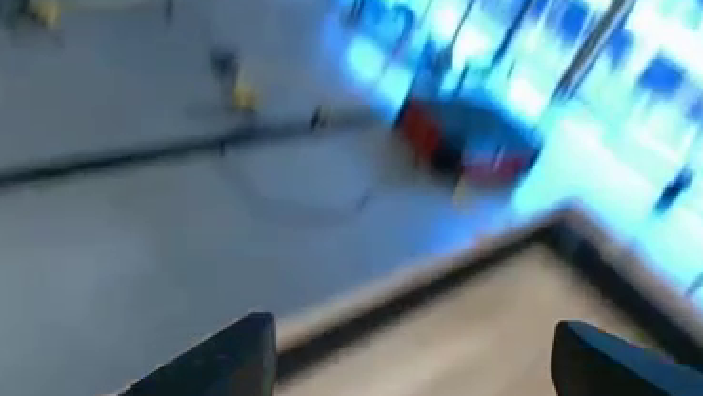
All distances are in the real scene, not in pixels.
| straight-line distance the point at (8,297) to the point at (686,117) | 2.87 m |
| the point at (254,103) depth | 2.24 m |
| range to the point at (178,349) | 1.34 m |
